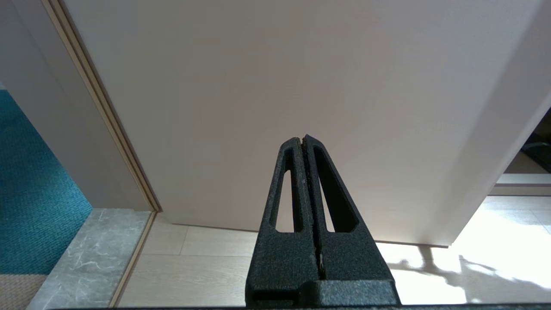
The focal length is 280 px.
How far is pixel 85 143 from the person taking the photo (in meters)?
0.805

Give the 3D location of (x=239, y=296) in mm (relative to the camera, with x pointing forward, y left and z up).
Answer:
(781, 96, -385)

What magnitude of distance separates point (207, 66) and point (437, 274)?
86.2 cm

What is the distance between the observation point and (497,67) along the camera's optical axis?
1.667ft

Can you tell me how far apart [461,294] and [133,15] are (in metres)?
1.069

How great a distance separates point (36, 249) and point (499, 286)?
1.465m

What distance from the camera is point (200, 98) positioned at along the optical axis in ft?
2.068

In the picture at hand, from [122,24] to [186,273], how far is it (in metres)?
0.682

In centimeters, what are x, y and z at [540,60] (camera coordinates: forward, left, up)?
(49.3, -47.6, 17.4)

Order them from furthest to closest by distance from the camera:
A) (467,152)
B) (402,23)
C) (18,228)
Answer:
(18,228), (467,152), (402,23)

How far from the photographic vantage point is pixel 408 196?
0.750 m

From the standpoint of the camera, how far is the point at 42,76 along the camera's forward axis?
0.670 meters

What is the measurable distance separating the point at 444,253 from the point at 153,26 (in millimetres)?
1008

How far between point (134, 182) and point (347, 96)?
0.701 metres

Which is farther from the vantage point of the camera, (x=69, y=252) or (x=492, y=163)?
(x=69, y=252)

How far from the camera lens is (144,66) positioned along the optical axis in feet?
1.960

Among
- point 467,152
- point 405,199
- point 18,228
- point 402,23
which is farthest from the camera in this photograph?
point 18,228

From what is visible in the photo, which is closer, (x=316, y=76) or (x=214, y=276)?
(x=316, y=76)

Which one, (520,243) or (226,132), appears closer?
(226,132)

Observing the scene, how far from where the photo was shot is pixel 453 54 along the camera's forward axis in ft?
1.652

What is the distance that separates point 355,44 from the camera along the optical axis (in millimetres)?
512

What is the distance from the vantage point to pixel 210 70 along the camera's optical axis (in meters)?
0.584

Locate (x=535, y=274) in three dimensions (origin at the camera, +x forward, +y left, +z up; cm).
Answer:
(82.0, -77.8, -34.2)
